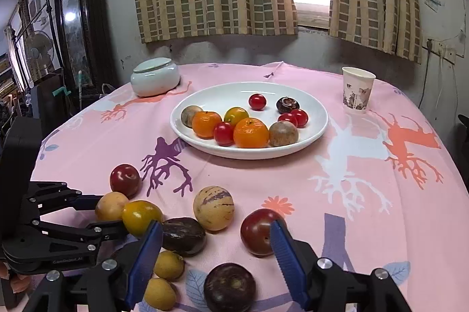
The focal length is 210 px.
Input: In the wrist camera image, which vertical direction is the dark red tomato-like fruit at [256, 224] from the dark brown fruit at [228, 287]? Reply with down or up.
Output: up
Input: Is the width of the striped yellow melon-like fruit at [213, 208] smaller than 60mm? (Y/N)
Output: Y
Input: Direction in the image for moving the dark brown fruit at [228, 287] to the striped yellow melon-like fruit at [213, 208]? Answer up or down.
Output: up
